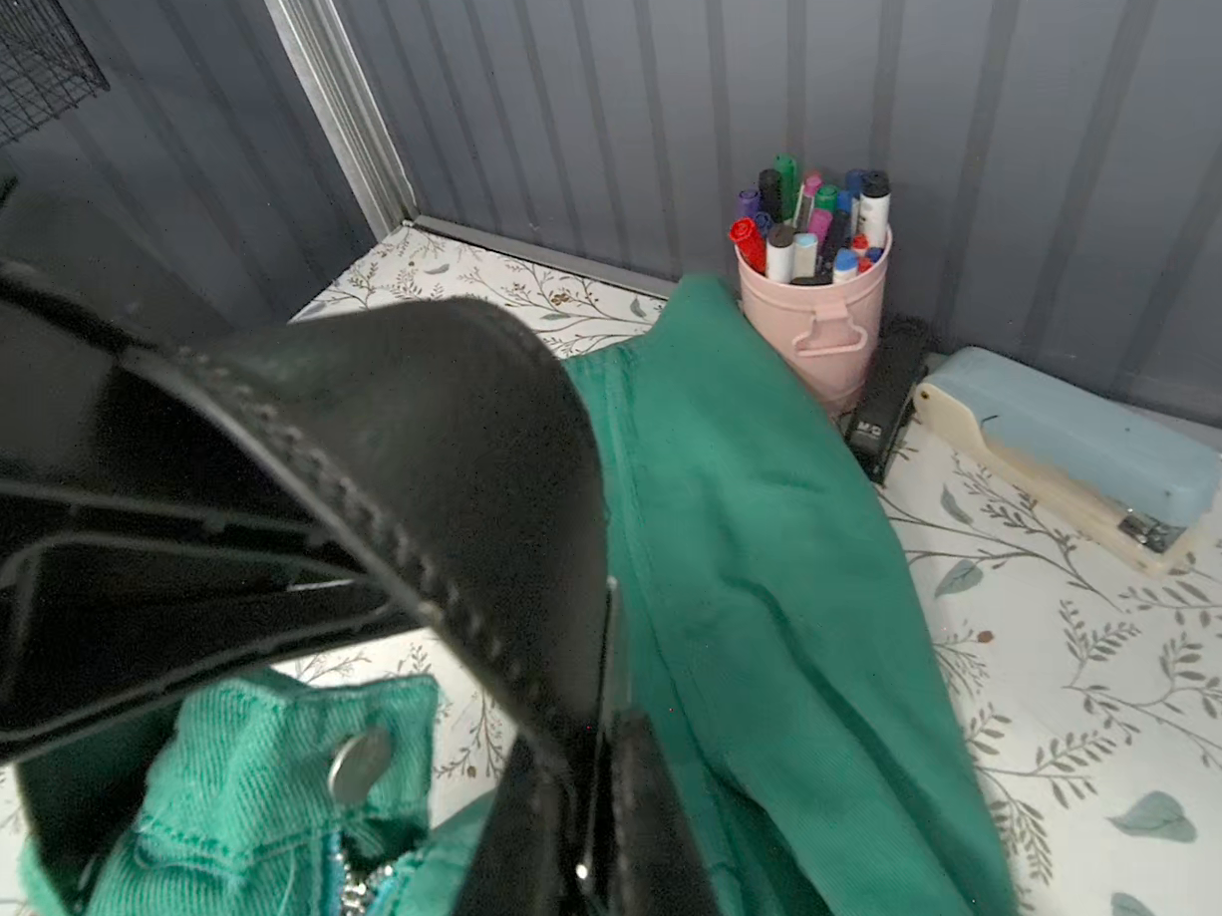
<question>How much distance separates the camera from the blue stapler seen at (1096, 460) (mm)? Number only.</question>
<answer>351</answer>
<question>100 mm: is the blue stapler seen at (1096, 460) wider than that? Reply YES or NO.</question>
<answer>NO.</answer>
